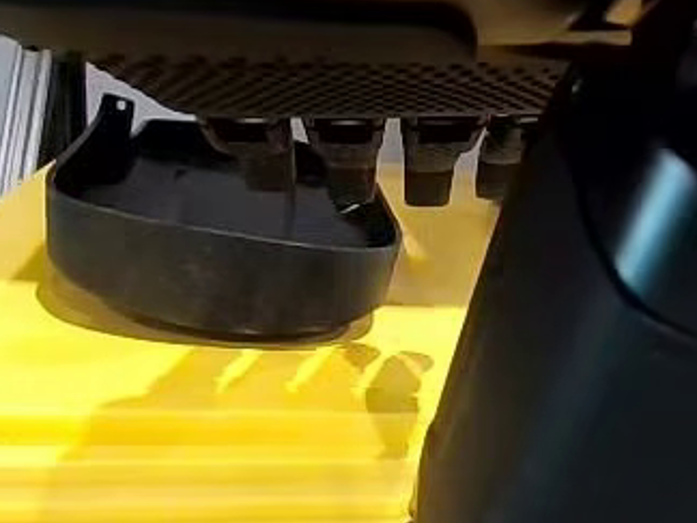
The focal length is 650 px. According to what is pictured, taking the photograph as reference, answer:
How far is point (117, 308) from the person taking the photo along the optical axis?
27.0cm

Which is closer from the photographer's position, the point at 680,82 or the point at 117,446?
the point at 680,82

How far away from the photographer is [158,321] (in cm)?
26.4

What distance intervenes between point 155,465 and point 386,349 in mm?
104

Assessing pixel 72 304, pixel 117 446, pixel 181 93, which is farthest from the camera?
pixel 72 304

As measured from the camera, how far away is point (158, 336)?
0.845 ft

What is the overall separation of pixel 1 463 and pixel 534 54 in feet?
0.60

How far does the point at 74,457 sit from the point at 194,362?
0.183 feet

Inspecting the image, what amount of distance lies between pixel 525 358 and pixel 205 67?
0.166 feet

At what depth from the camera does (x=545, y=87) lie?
7.7 cm

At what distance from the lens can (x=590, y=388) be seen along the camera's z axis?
0.06 metres

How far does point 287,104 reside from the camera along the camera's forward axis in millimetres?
91

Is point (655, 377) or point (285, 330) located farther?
point (285, 330)

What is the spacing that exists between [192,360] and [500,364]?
0.624ft

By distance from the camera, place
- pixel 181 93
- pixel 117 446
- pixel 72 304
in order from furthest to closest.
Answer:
pixel 72 304, pixel 117 446, pixel 181 93

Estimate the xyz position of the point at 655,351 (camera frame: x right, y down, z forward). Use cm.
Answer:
(2.7, 0.8, 5.6)

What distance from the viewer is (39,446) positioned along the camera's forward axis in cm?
19.6

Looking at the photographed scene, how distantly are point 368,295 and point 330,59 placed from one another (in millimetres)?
200

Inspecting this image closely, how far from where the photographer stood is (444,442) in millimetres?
77

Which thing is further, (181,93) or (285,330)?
(285,330)

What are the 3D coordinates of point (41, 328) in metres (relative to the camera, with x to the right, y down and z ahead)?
(-0.114, 0.025, 0.251)

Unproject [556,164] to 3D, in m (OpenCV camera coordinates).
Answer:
(0.021, -0.010, 0.063)

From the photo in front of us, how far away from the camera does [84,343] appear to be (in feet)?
0.81
